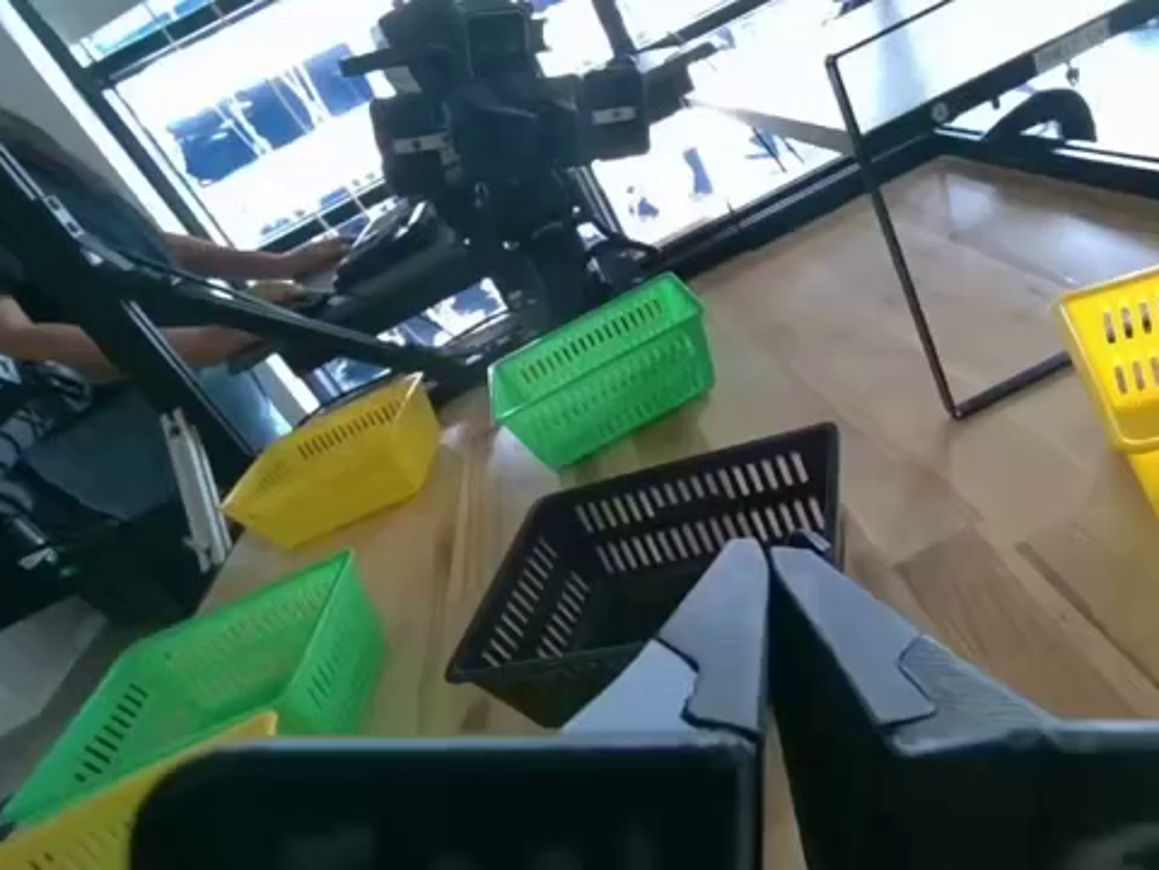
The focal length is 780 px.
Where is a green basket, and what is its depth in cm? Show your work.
Location: (616, 366)
Endpoints: (508, 426), (702, 323)
Size in the image = √((702 − 508)² + (426 − 323)²) = 220 px
Actual size ≈ 14.2 cm
Distance = focal length × actual size / size in the image = 780 × 14.2 / 220 = 50.3 cm
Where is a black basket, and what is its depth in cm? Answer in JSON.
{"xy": [621, 540], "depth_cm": 38.1}
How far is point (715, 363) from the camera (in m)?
0.57
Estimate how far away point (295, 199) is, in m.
2.27
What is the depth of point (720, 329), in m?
0.62
